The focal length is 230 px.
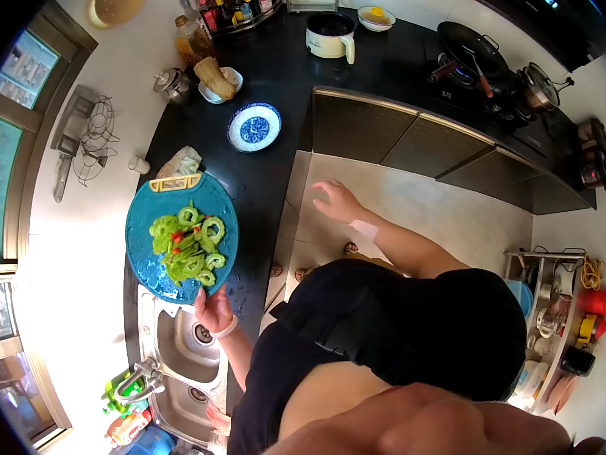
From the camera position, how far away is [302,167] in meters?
1.355

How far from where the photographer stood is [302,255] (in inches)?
51.92

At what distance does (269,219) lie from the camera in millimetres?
654

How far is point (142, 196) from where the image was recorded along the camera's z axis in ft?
1.423

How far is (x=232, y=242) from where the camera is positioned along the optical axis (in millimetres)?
426

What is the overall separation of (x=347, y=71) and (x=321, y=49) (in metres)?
0.131

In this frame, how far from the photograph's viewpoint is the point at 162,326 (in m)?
0.758

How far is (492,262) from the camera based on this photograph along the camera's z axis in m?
1.180

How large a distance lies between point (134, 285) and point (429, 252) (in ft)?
2.995

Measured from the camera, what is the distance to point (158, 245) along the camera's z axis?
40.3 cm

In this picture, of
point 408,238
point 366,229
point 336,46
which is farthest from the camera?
point 336,46

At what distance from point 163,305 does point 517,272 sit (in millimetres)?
2008

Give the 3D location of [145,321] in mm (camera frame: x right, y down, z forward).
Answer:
(-579, 336, 653)

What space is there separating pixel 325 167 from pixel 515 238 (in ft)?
4.938

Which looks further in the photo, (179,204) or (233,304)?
(233,304)

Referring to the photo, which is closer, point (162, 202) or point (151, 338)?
point (162, 202)

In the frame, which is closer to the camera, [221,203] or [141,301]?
[221,203]

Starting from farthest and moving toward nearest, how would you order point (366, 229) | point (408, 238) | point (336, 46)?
point (336, 46)
point (366, 229)
point (408, 238)

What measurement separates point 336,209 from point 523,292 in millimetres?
1440

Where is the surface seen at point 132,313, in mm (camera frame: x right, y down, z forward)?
(-646, 313, 652)

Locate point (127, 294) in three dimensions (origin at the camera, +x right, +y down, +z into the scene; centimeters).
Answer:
(-66.6, 24.5, 66.4)

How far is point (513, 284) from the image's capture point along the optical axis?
3.338 feet

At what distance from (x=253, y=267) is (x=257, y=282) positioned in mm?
46
